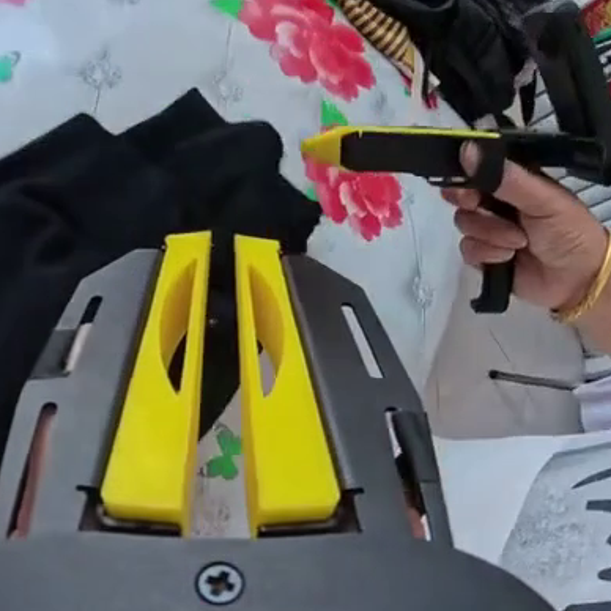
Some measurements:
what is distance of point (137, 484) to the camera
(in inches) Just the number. 2.5
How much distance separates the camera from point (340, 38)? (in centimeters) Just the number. 50.7
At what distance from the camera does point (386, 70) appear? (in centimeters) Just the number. 54.7
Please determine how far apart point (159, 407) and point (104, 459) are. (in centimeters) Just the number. 1.4
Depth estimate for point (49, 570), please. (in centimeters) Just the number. 4.7
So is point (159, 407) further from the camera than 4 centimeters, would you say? yes
